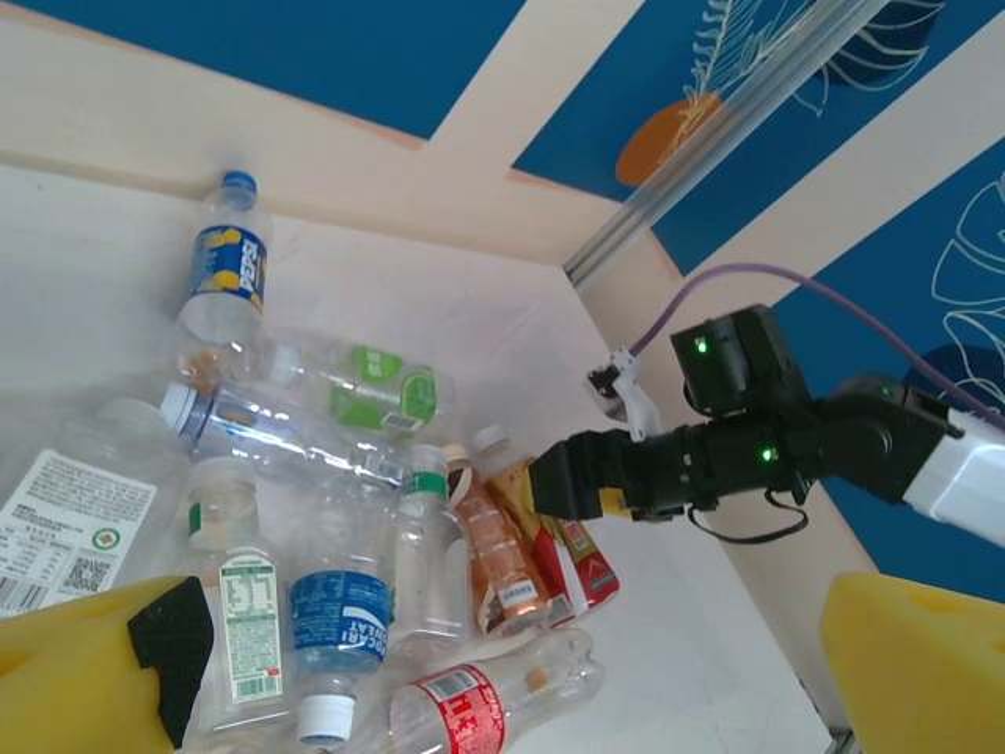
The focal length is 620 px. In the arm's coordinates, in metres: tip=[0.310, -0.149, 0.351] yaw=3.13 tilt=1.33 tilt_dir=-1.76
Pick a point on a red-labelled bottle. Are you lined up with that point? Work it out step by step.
Red-labelled bottle: at (471, 699)
Going straight down, the gripper lands: below the picture
Gap right in the picture ≈ 0.170 m
Gap up in the picture ≈ 0.099 m
Picture right, in the arm's axes = (cos(yaw), sin(yaw)) = (cos(3.13), sin(3.13)) = (-1.000, 0.012)
Picture up, in the arm's axes = (-sin(yaw), cos(yaw)) = (-0.012, -1.000)
Move = gap right × picture right + gap up × picture up = 0.170 × (-1.000, 0.012) + 0.099 × (-0.012, -1.000) = (-0.171, -0.097) m
Goal = tip + move = (0.310, -0.149) + (-0.171, -0.097) = (0.139, -0.246) m
Length of the move = √((-0.171)² + (-0.097)²) = 0.197 m
Lined up (within 0.02 m)? 0.197 ≥ 0.02, so no
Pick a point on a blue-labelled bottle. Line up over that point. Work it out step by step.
Blue-labelled bottle: at (338, 621)
Going straight down, the gripper lands: below the picture
Gap right in the picture ≈ 0.074 m
Gap up in the picture ≈ 0.122 m
Picture right, in the arm's axes = (cos(yaw), sin(yaw)) = (cos(3.13), sin(3.13)) = (-1.000, 0.012)
Picture up, in the arm's axes = (-sin(yaw), cos(yaw)) = (-0.012, -1.000)
Move = gap right × picture right + gap up × picture up = 0.074 × (-1.000, 0.012) + 0.122 × (-0.012, -1.000) = (-0.075, -0.121) m
Goal = tip + move = (0.310, -0.149) + (-0.075, -0.121) = (0.235, -0.270) m
Length of the move = √((-0.075)² + (-0.121)²) = 0.142 m
Already lined up (within 0.02 m)? 0.142 ≥ 0.02, so no
